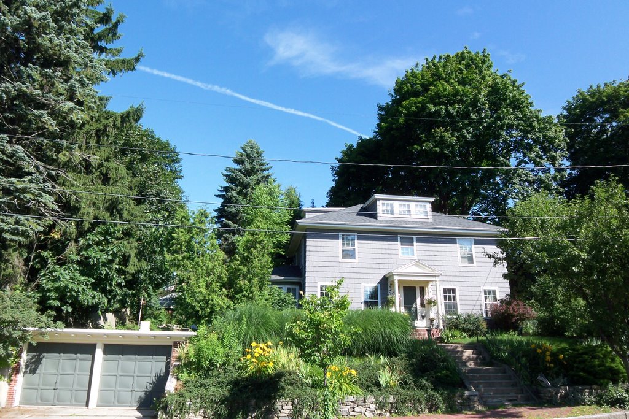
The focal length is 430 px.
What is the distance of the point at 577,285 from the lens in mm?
13086

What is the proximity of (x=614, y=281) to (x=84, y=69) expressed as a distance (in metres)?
20.0

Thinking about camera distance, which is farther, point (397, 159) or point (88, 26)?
point (397, 159)

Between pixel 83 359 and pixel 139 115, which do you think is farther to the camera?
pixel 139 115

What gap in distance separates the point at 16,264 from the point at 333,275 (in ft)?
44.5

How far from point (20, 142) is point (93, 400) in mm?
9680

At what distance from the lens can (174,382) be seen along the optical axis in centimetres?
1346

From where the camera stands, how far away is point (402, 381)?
13.8 m

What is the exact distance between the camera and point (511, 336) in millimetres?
17812

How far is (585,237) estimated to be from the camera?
12703mm

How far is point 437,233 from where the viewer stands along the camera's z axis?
23266mm

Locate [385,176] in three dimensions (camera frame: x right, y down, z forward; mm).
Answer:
(6023, -2764, 36156)

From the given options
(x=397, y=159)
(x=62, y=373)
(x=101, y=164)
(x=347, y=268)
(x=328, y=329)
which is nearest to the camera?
(x=328, y=329)

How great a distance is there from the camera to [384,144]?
35.1 m

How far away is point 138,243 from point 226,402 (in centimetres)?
954

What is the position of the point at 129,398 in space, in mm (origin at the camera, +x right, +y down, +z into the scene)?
(-6552, 6715, 15117)

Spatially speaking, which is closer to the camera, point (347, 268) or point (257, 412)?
point (257, 412)

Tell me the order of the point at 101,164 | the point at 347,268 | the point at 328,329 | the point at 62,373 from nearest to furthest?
the point at 328,329, the point at 62,373, the point at 101,164, the point at 347,268

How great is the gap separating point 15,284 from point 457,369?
1628 cm

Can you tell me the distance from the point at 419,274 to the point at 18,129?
1827 centimetres

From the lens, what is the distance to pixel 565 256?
41.8 ft

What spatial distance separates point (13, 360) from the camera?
1466 cm

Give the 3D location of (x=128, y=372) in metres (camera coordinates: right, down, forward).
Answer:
(-6.70, 5.87, 15.30)
